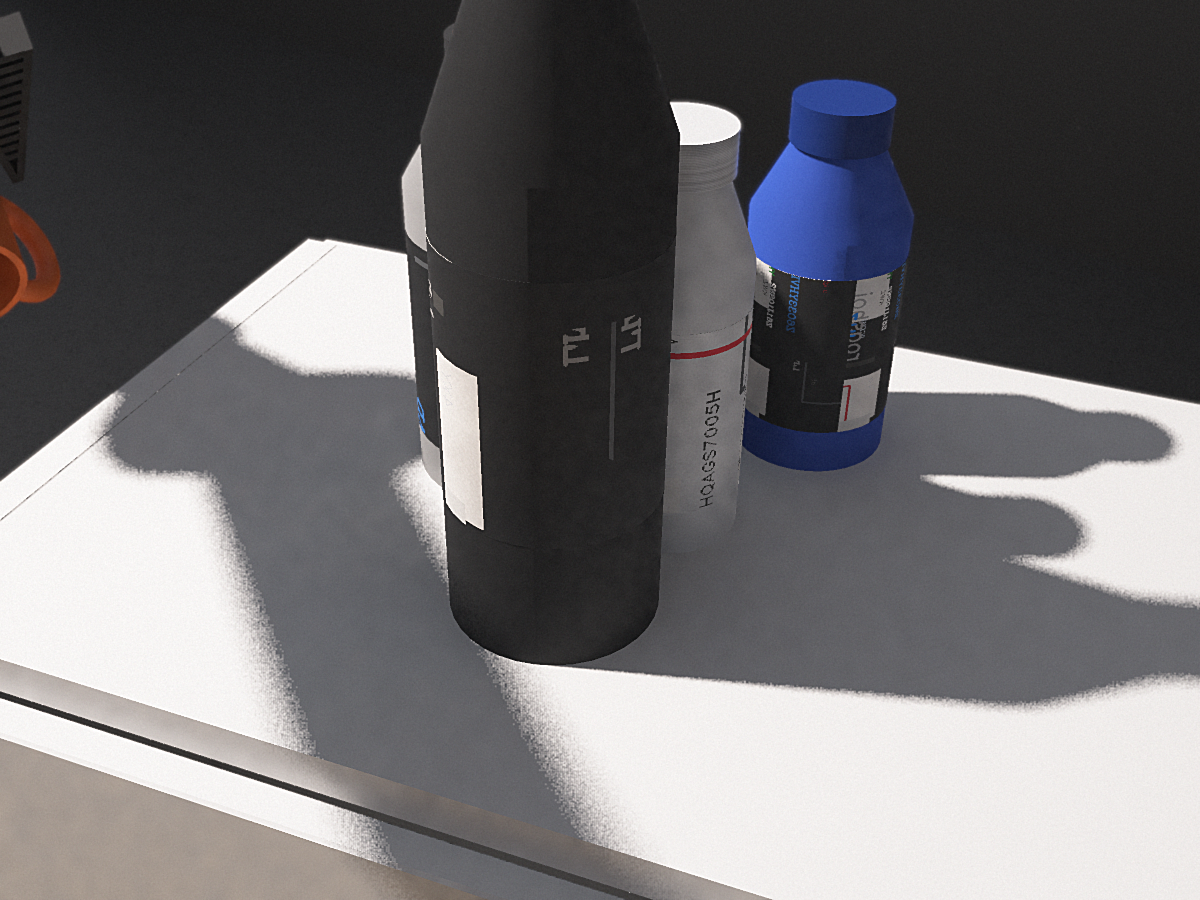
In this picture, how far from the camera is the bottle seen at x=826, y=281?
About 412 mm.
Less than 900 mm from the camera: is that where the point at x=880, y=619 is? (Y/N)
Y.
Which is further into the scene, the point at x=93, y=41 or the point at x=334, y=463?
The point at x=93, y=41.
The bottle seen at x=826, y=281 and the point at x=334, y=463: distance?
About 167 mm.
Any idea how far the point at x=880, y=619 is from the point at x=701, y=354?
About 91 mm.
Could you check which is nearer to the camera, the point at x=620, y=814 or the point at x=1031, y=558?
The point at x=620, y=814.
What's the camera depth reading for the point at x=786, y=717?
About 359 mm.
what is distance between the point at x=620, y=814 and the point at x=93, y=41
About 4365 mm.
